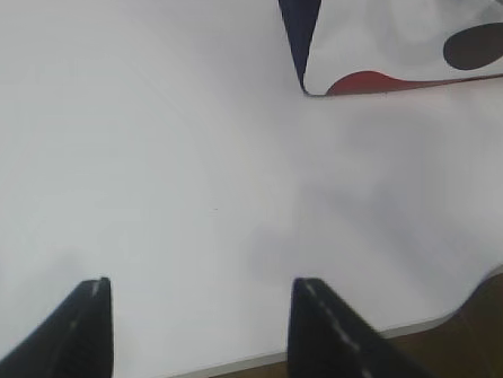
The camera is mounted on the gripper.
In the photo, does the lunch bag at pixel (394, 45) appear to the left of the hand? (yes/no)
No
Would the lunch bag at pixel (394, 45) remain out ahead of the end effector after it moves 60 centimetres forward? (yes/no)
No
